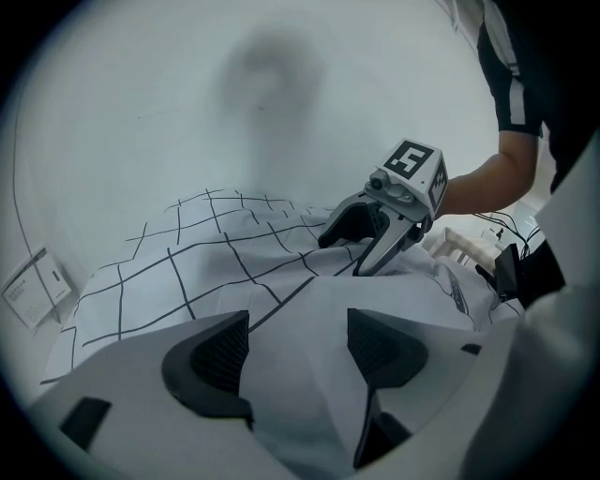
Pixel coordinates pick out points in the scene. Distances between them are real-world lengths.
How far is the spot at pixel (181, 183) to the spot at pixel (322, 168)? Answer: 37.9cm or so.
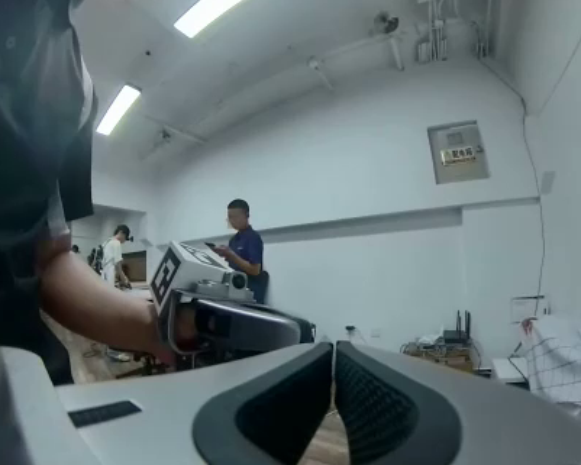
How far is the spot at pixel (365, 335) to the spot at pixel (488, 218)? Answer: 152.8cm or so.
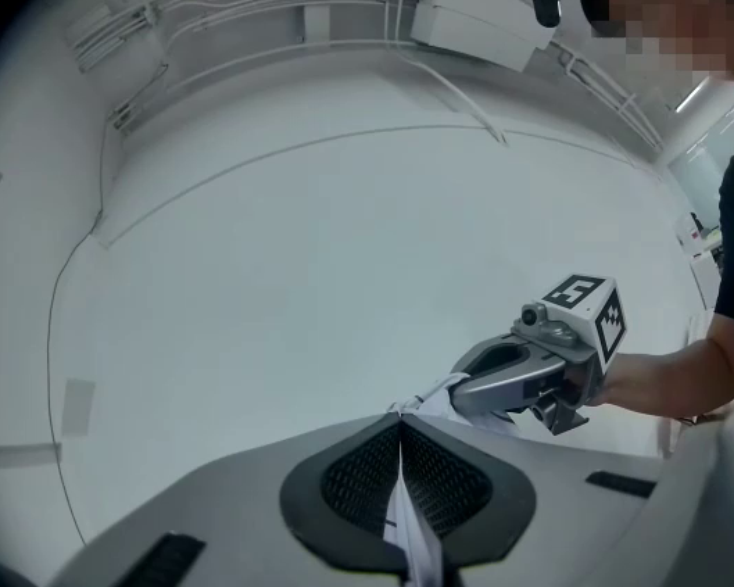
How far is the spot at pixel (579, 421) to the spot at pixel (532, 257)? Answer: 48.3cm or so.
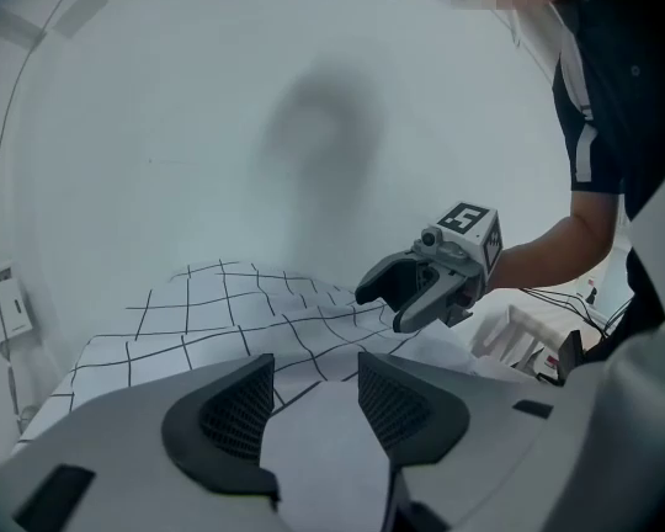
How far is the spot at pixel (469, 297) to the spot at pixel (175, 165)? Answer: 57.9cm or so.
